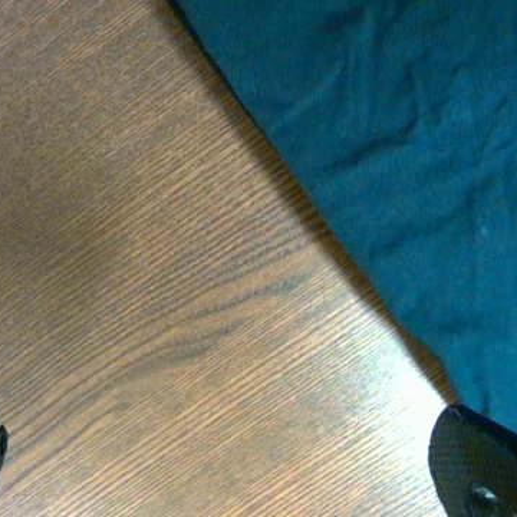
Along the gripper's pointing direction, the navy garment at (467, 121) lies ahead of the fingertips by 12.0 centimeters.
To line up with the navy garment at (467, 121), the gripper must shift right.
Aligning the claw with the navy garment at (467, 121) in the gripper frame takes 10.0 centimeters right and 4.4 centimeters up.
